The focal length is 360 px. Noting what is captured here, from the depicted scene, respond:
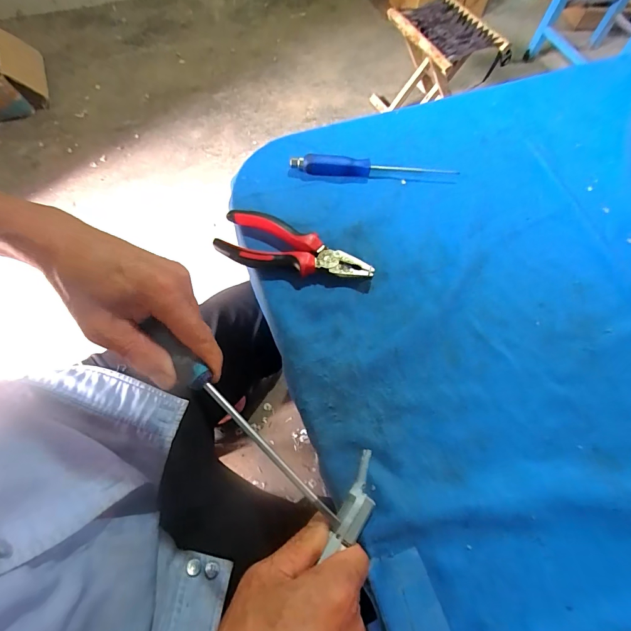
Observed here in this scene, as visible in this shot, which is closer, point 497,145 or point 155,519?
point 155,519

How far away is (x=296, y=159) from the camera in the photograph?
1.315ft

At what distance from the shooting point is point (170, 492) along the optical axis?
38.7 centimetres

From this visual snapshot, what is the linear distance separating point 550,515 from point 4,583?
378 millimetres

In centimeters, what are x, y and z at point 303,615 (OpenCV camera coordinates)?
(-0.6, 16.7, 19.8)

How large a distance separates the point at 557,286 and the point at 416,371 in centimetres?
18.0

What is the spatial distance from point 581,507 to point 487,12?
217.0cm

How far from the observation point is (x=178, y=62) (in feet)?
4.98

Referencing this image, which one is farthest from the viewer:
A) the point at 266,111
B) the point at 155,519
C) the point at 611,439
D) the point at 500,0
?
the point at 500,0

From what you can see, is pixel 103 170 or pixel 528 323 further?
pixel 103 170

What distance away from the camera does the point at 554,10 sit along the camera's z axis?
1.37m

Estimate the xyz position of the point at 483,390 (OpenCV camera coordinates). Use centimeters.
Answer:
(15.1, 6.7, 31.8)

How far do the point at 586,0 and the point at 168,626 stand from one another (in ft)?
7.51

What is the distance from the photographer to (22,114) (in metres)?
1.31

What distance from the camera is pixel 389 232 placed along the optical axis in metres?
0.38

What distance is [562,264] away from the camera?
1.218 feet

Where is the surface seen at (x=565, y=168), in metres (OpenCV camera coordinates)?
(0.298, -0.176, 0.425)

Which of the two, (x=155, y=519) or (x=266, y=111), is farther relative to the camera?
(x=266, y=111)

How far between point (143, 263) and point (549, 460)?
1.161ft

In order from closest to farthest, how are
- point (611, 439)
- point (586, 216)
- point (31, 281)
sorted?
point (611, 439) < point (586, 216) < point (31, 281)

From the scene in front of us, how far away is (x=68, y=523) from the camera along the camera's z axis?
275 millimetres

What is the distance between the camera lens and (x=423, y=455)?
0.962 feet
